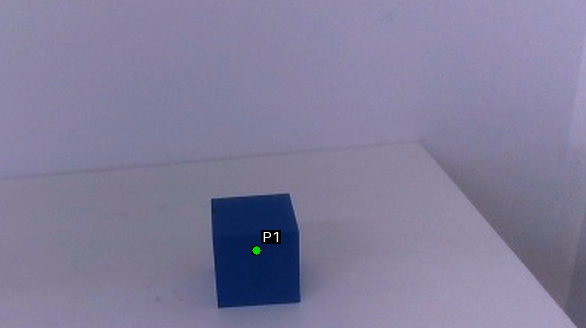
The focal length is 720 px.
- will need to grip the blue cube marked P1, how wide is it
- Probably around 0.052 meters.
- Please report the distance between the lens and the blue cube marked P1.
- Approximately 0.431 meters.
